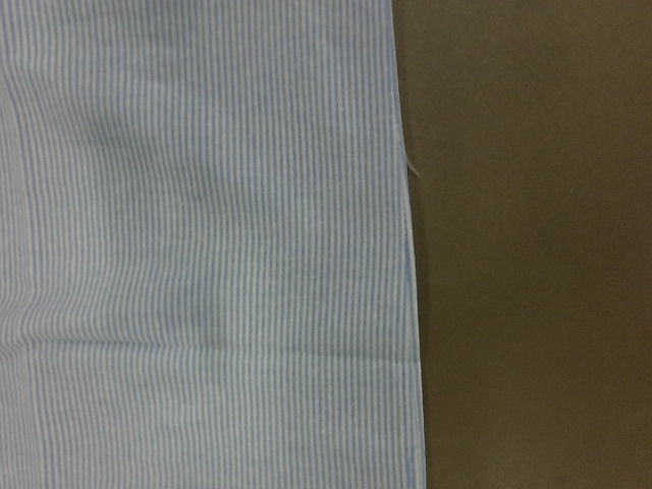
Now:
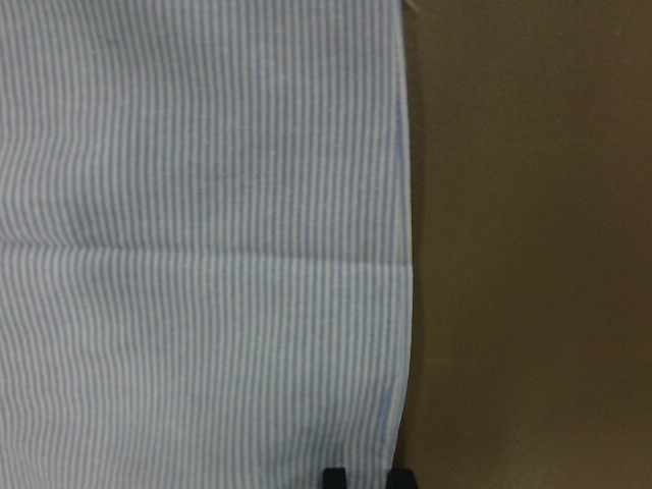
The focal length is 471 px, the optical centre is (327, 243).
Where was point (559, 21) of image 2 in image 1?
[528, 178]
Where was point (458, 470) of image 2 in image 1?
out of view
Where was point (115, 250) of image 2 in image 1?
[191, 347]
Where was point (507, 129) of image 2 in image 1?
[492, 258]
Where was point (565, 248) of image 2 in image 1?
[543, 349]
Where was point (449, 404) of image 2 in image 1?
[454, 476]
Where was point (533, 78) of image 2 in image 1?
[510, 220]
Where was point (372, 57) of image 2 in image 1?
[387, 205]
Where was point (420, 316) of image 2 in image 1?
[428, 402]
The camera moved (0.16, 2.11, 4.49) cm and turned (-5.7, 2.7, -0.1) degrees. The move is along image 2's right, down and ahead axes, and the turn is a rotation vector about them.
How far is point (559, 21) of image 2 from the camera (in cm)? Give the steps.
Same point in image 1: (528, 178)
Lens distortion: small
Without the rotation = (528, 178) rotated by (5.7, -2.7, 0.1) degrees = (506, 131)
Parallax in y = 131 − 21 = 110 px
Pixels from centre = 131 − 243 = -112 px
Depth = (focal length × move down − pixels from centre × move ahead) / parallax = (471 × 2.11 − (-112) × 4.49) / 110 = (993.81 − (-502.88)) / 110 = 1496.69 / 110 = 13.6 cm
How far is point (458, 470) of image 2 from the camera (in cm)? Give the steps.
Same point in image 1: out of view, so can't triangulate
Depth by eye ≈ 15.6 cm
